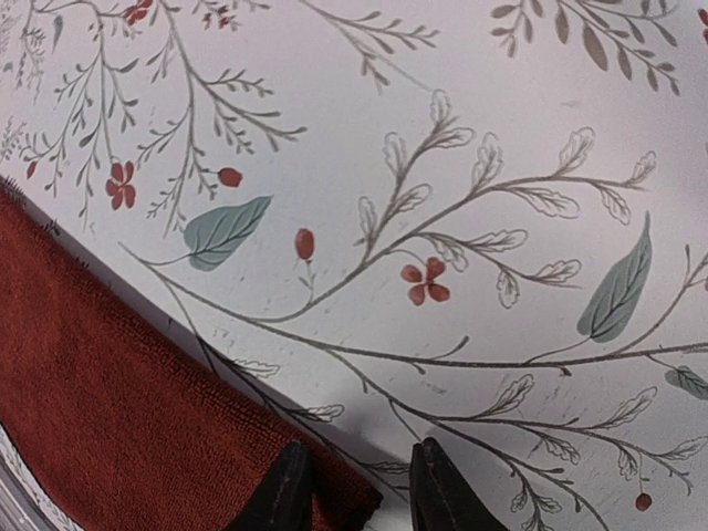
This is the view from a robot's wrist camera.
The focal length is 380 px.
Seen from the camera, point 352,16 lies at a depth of 9.1 cm.
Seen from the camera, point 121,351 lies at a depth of 11.2 cm.
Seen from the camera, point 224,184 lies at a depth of 10.4 cm.
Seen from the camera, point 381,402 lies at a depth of 9.6 cm.
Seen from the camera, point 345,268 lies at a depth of 9.6 cm.
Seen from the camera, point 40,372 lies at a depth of 12.9 cm.
